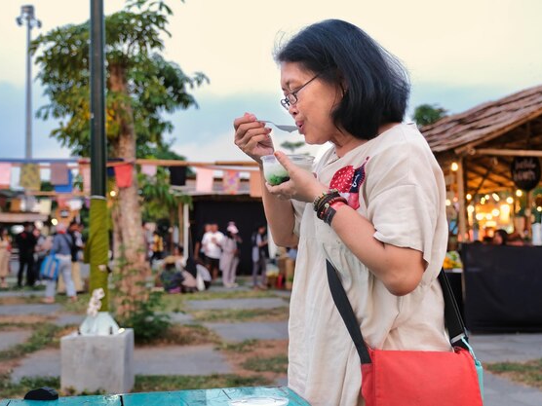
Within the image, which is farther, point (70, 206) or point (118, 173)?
point (70, 206)

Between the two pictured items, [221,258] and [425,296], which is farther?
[221,258]

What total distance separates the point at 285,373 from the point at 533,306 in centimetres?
484

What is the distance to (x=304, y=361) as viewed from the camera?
1790 millimetres

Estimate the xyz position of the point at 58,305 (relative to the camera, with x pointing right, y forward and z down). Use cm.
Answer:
(-463, 1488, 222)

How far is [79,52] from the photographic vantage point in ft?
37.6

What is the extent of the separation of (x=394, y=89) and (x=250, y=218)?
81.2 ft

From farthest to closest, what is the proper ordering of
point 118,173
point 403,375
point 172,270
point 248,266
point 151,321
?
point 248,266, point 172,270, point 118,173, point 151,321, point 403,375

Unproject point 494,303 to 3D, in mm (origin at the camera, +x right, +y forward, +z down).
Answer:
(3332, 10085, 1496)

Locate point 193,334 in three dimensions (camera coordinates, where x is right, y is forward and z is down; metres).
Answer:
(-1.14, 10.07, 1.94)

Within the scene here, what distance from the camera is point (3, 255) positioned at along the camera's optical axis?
2015 centimetres

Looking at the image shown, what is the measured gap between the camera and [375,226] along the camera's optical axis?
157cm

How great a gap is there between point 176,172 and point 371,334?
39.0 ft

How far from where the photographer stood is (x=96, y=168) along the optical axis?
244 inches

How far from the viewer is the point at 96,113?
20.3ft

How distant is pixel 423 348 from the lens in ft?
5.57

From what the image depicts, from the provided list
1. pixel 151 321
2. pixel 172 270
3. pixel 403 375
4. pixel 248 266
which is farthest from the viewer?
pixel 248 266

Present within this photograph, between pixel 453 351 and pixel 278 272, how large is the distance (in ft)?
61.7

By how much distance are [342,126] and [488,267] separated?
353 inches

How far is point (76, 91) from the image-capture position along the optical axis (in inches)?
460

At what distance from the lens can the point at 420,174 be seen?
1603 mm

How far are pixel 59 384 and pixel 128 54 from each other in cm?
670

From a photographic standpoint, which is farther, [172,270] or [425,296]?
[172,270]
